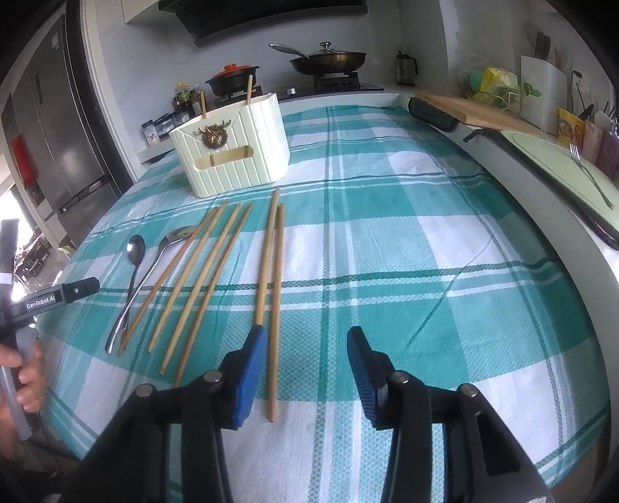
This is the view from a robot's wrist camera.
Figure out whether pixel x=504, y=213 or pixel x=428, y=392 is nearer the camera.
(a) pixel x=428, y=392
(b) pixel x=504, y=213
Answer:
a
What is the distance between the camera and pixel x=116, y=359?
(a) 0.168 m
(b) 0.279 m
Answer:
a
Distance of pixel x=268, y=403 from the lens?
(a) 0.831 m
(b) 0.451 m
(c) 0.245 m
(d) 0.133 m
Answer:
d
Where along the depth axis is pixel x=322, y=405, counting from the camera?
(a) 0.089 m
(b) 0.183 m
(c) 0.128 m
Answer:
c
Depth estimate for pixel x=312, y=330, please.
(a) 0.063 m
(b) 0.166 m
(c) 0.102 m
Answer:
b
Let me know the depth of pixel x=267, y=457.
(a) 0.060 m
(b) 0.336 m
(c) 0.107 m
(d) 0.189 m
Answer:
c
